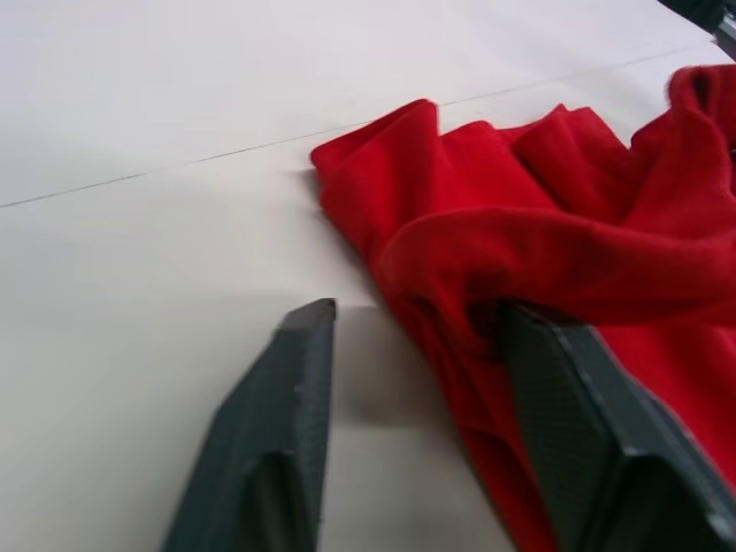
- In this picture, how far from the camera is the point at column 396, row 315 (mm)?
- 124 mm.
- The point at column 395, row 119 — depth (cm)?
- 15.0 cm.
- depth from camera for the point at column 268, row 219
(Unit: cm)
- 13.7 cm.
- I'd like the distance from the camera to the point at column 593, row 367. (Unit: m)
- 0.065 m.
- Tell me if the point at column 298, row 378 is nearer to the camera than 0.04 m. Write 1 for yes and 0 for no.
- 0
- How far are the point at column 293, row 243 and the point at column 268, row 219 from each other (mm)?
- 12 mm.
